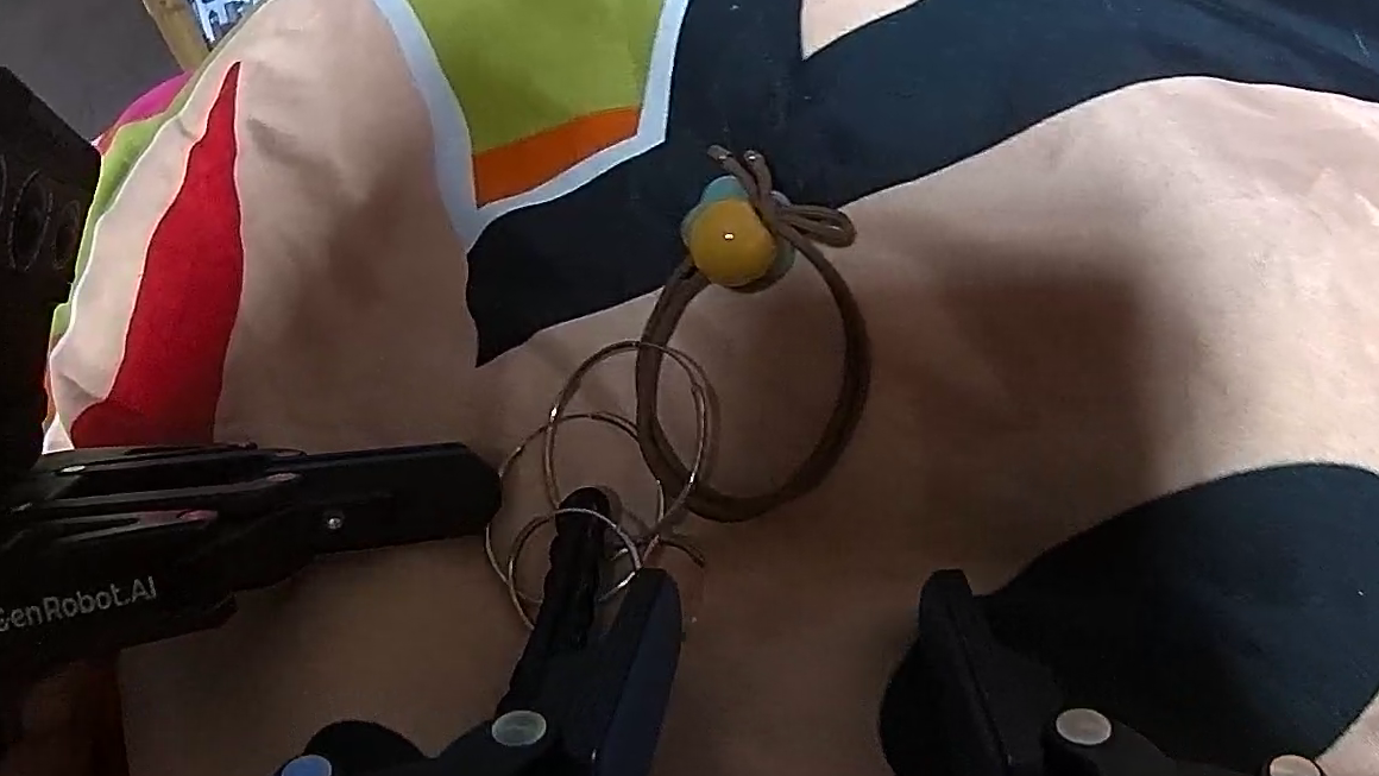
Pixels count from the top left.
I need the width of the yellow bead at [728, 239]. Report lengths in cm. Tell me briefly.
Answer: Measured across, the yellow bead at [728, 239] comes to 1.6 cm.
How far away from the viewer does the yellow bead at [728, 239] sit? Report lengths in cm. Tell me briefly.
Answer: From the viewpoint of this photo, the yellow bead at [728, 239] is 14.1 cm away.
